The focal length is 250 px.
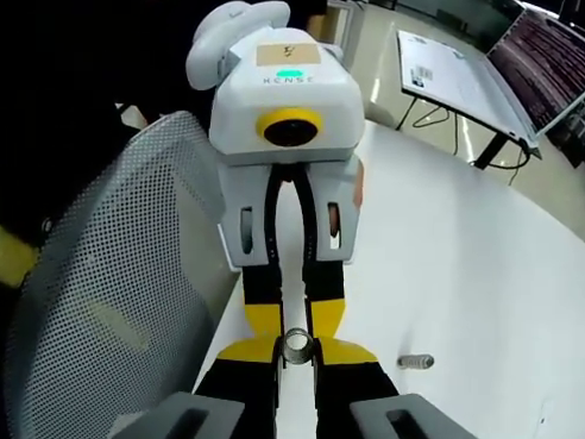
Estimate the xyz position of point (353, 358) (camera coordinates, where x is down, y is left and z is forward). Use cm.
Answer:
(5.3, -2.3, 8.4)

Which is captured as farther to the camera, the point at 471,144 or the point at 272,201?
the point at 471,144

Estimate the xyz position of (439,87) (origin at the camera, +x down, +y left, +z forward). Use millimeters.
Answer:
(-206, -225, 301)

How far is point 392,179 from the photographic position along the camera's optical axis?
1.227 ft

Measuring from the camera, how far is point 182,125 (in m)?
0.19

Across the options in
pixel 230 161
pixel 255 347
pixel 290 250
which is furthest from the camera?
pixel 290 250

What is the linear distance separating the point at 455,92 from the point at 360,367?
0.42 metres

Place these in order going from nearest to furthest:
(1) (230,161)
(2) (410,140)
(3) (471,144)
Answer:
(1) (230,161) < (2) (410,140) < (3) (471,144)

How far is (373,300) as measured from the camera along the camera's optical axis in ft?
0.90

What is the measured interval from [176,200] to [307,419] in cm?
25.5

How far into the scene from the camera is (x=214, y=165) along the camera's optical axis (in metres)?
0.24

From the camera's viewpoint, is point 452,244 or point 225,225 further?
point 452,244

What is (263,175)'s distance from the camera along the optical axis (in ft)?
0.45

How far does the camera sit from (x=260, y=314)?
0.472 ft

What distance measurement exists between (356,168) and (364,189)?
225mm

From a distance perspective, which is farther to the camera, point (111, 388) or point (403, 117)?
point (403, 117)

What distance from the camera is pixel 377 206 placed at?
34.4 centimetres

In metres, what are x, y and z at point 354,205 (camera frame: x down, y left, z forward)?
(-0.009, -0.037, 0.145)

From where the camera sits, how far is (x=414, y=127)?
1703 mm

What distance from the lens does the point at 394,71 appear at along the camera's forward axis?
7.502 ft

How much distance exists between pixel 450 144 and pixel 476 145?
385 millimetres

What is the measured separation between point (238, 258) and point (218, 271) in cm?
15.6

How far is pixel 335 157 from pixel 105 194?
16.6 cm
